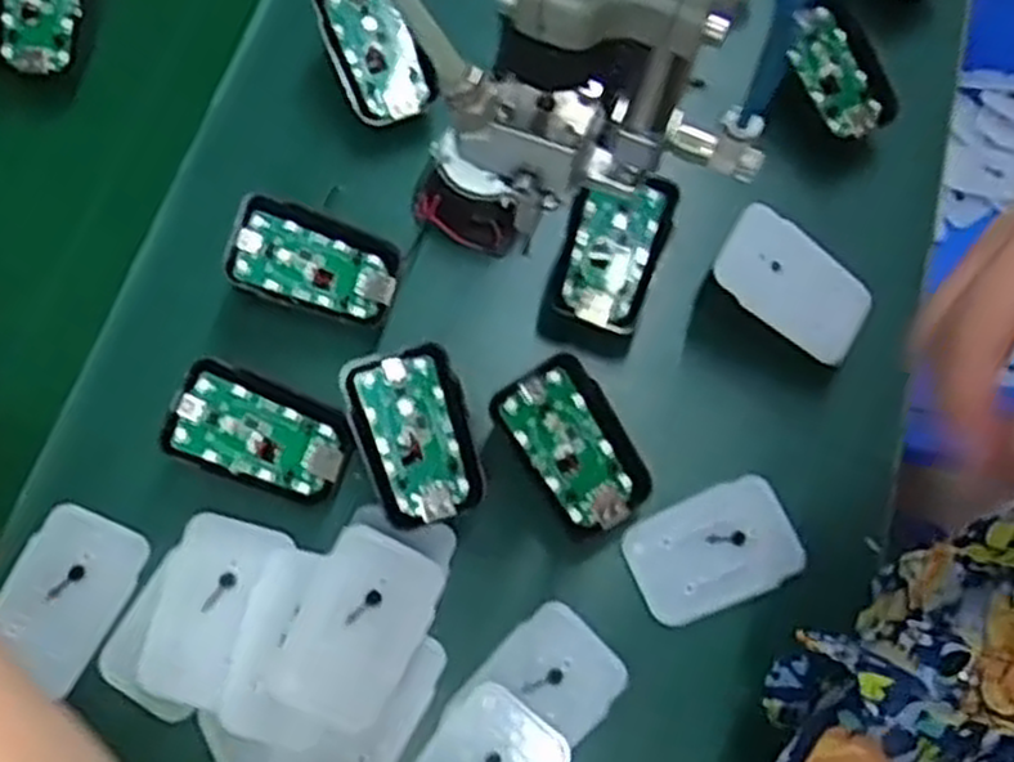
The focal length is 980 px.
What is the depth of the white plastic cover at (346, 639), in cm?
37.2
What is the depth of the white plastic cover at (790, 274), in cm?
42.7
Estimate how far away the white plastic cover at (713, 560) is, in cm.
41.4
